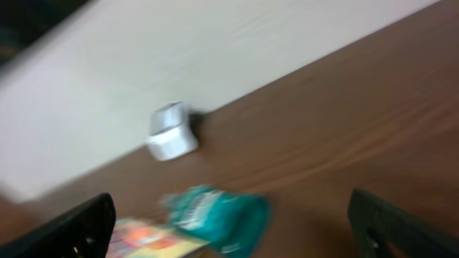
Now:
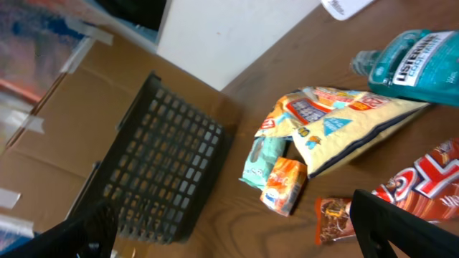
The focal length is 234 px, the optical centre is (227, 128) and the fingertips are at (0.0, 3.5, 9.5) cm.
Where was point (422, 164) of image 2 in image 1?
out of view
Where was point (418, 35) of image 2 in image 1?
[199, 191]
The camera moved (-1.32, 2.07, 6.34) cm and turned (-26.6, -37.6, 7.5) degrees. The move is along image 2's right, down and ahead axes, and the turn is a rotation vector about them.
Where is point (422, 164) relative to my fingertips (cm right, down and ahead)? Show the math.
In image 1: out of view, so can't triangulate
Depth by eye: about 16.6 cm
Right of the camera: about 14.0 cm
Down from the camera: about 2.6 cm
Offset = (right, down, depth) - fingertips = (14.0, 2.6, 16.6) - (0.0, 3.5, 9.5) = (14.0, -0.9, 7.1) cm
Between the fingers? no
